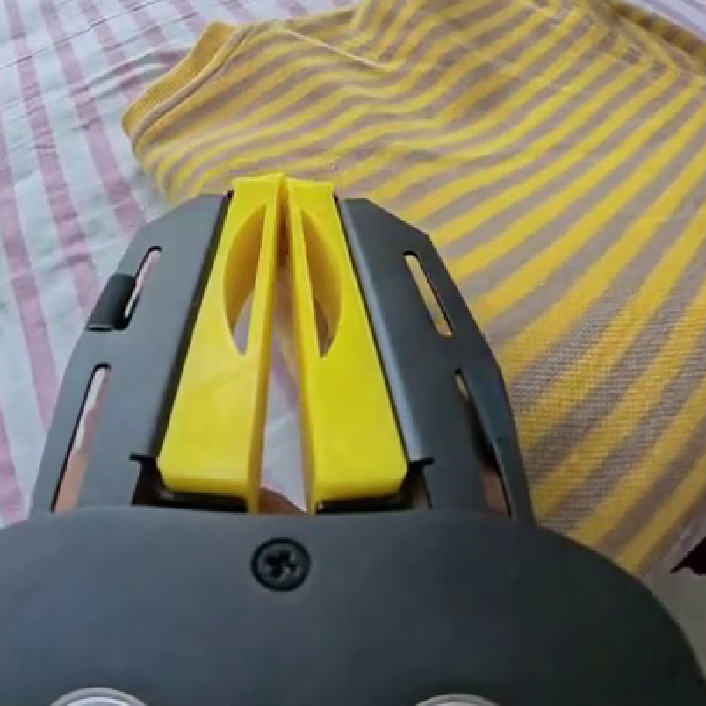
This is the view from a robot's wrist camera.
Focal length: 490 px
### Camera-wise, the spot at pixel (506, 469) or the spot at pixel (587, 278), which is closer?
The spot at pixel (506, 469)

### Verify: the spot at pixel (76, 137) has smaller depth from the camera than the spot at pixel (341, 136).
No

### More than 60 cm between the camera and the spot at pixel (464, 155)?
No

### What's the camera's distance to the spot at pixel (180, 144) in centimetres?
~24.3 cm

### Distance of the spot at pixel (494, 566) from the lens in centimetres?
~6.1 cm

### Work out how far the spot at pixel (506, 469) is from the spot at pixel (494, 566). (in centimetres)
~1.9 cm

